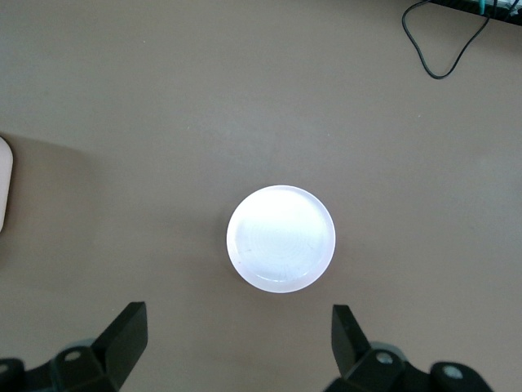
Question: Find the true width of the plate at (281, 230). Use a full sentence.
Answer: The width of the plate at (281, 230) is 18.3 centimetres.

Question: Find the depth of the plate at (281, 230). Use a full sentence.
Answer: The plate at (281, 230) lies at roughly 54.4 centimetres from the camera.

